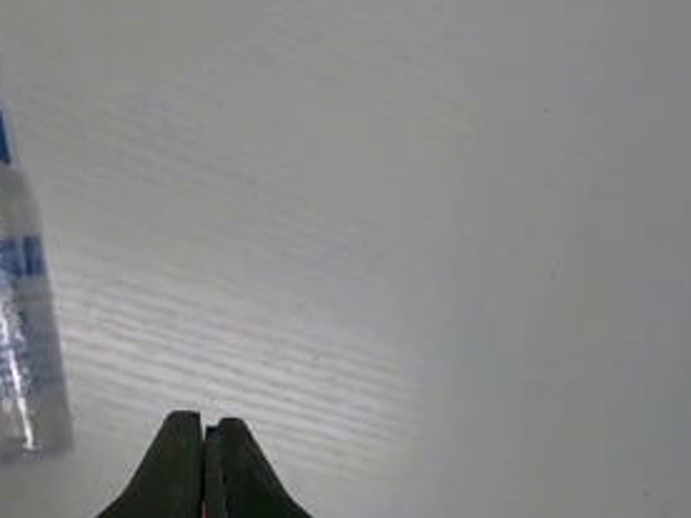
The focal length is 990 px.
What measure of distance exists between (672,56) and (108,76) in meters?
0.216

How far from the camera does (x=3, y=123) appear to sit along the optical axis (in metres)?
0.292

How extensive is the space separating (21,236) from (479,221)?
0.533 feet

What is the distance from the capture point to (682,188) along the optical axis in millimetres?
392

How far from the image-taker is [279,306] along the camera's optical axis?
33.2 cm

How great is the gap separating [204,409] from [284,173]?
84 millimetres

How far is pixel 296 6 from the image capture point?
1.136ft

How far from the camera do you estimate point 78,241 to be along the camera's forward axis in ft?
1.022

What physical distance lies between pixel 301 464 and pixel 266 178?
0.097m

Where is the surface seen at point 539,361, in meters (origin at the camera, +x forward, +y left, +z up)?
(0.364, -0.068, -0.037)

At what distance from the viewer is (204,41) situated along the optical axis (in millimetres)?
333

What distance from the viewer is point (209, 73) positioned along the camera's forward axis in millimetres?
333

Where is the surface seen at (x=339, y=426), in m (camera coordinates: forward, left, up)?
(0.335, 0.003, -0.057)

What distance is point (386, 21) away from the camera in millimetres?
357

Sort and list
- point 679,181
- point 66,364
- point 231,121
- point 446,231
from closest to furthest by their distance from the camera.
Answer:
point 66,364 → point 231,121 → point 446,231 → point 679,181

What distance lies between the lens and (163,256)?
32.1 cm

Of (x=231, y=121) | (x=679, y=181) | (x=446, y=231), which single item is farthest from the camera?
(x=679, y=181)

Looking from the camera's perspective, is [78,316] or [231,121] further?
[231,121]

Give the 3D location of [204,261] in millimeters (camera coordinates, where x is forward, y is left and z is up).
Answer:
(325, 47, -1)

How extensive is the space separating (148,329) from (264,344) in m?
0.039

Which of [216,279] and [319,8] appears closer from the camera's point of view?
[216,279]

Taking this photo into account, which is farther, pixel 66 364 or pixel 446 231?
pixel 446 231

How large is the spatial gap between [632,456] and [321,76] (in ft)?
0.585
